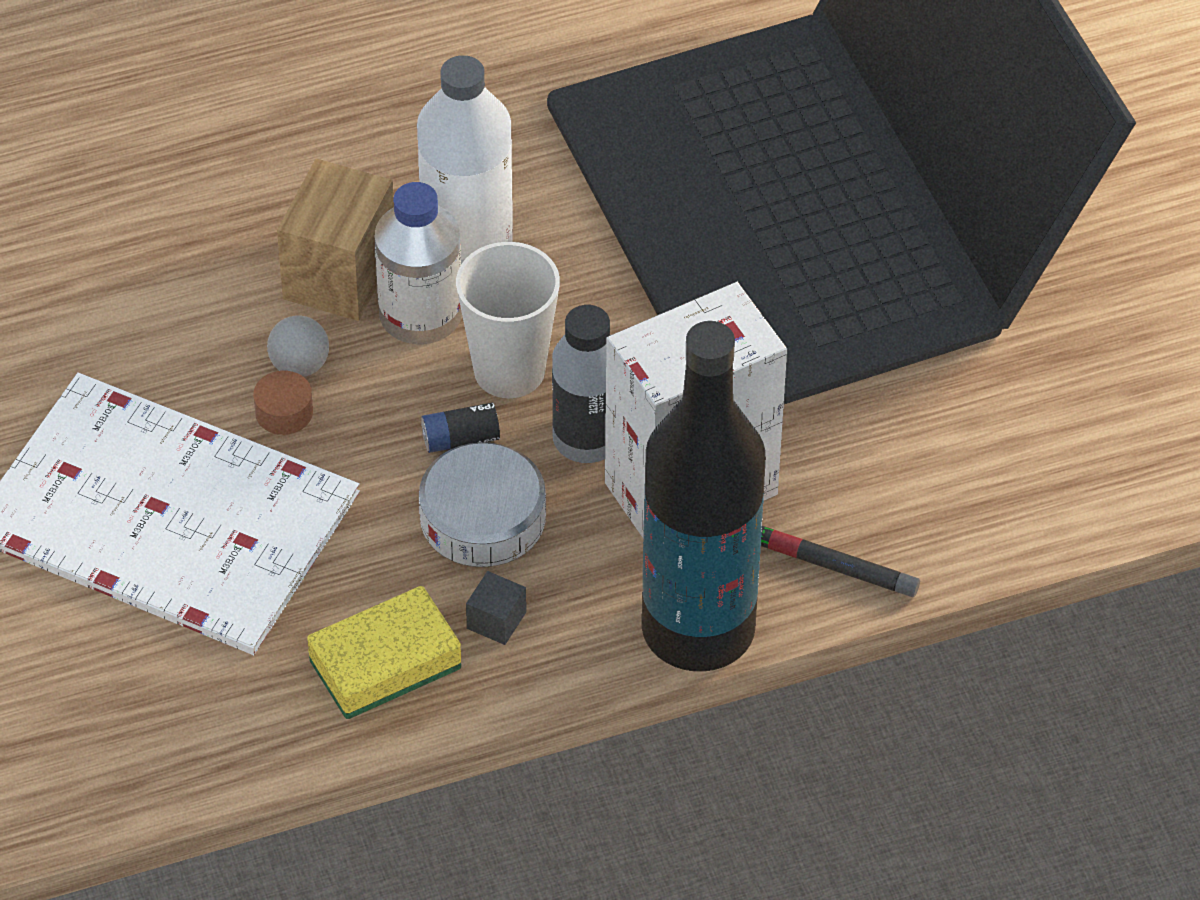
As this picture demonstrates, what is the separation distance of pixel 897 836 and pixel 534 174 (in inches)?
32.39

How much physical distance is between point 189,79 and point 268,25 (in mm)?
78

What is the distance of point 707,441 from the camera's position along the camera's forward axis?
262.7cm

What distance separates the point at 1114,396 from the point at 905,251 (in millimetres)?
185

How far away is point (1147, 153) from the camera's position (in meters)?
3.076

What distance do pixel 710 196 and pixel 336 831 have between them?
0.829 metres

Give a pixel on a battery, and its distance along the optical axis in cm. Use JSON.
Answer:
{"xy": [460, 427], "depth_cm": 289.0}

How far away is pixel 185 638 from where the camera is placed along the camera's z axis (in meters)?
2.810

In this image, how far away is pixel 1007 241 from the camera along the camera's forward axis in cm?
294.9

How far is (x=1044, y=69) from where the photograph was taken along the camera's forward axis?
2908 millimetres

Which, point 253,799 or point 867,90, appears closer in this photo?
point 253,799

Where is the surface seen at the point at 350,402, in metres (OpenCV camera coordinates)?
(-0.173, -0.033, 2.932)

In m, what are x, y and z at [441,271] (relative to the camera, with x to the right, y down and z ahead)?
(-0.109, -0.122, 2.909)

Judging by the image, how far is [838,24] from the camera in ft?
10.220

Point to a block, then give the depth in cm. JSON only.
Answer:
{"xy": [333, 239], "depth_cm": 292.3}

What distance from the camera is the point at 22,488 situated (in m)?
2.874

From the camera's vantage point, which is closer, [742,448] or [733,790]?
[742,448]

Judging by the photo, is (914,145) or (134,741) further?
(914,145)

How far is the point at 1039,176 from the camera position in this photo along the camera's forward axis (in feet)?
9.567
